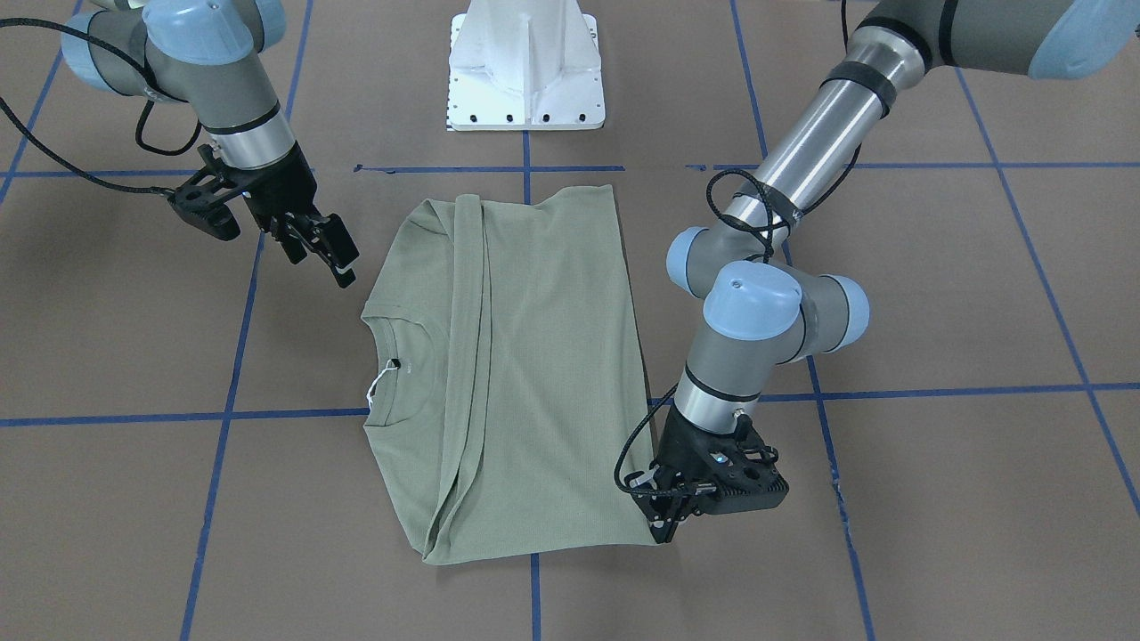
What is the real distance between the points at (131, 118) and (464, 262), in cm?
63.0
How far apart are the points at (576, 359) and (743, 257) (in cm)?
29.0
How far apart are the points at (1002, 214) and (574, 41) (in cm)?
75.7
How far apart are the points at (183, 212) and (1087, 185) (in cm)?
133.0
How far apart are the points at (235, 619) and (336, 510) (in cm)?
15.5
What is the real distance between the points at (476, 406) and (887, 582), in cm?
56.0
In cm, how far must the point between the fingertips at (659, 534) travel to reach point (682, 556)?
8.0
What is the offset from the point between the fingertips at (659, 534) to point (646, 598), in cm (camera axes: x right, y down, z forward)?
-1.1, 8.9, 3.4
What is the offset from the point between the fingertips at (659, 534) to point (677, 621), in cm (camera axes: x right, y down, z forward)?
2.5, 11.2, 2.6
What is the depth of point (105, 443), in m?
0.786
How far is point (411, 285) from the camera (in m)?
0.896
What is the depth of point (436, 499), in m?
0.769
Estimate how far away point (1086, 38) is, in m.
0.564
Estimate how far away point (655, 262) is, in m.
0.935
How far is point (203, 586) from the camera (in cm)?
72.5
